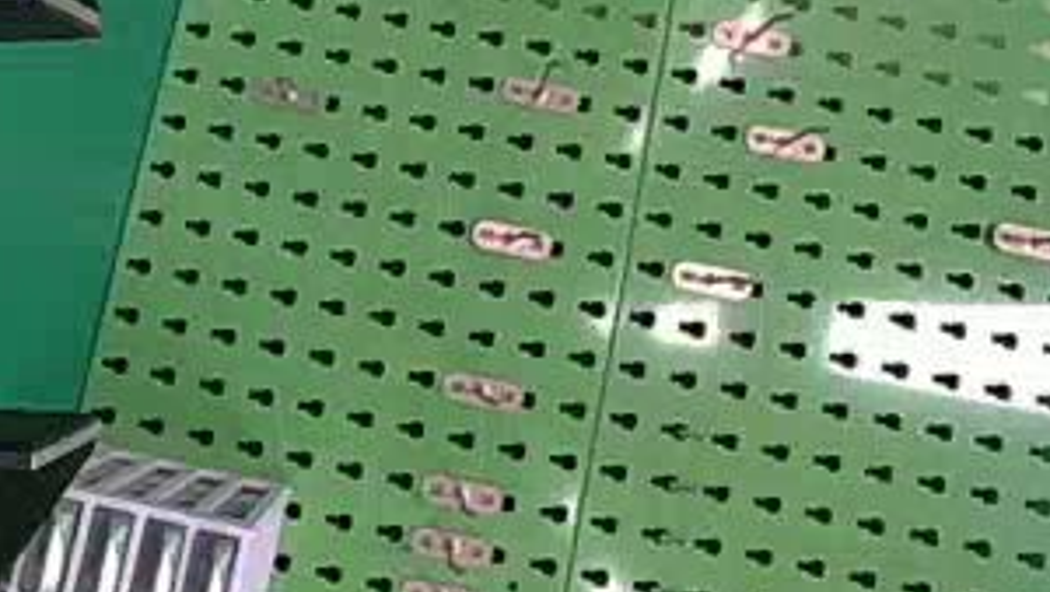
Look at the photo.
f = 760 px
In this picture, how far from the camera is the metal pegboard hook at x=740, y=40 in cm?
75.9 cm
